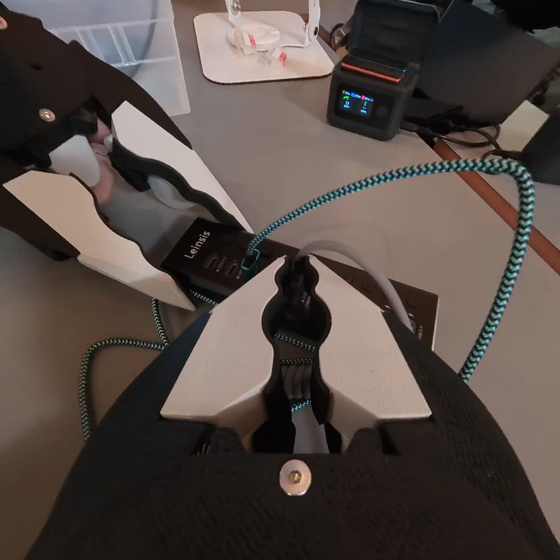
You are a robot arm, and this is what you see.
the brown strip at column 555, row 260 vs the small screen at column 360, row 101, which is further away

The small screen

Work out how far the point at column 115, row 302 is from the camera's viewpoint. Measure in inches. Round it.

7 inches

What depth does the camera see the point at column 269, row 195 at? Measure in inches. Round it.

9 inches

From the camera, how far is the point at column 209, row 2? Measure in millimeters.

495 millimeters

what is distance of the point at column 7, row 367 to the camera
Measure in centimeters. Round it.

17 centimeters

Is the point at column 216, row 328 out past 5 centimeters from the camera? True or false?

True

